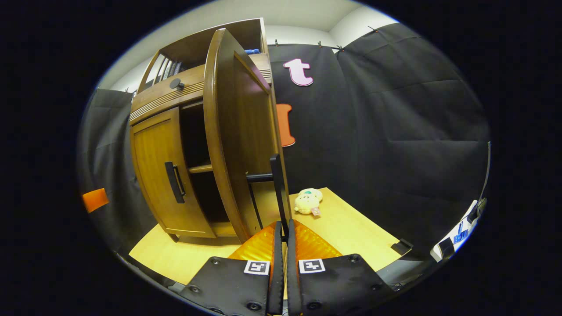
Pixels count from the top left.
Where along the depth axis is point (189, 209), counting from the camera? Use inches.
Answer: Its depth is about 14.9 in.
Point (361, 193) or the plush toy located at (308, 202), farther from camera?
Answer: I think point (361, 193).
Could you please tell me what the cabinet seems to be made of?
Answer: Wood, or something wood-like
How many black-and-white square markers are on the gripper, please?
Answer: Two markers
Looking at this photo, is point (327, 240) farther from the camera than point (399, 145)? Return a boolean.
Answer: False
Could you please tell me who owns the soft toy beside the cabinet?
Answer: I'm sorry, but the photo can't show who owns the toy.
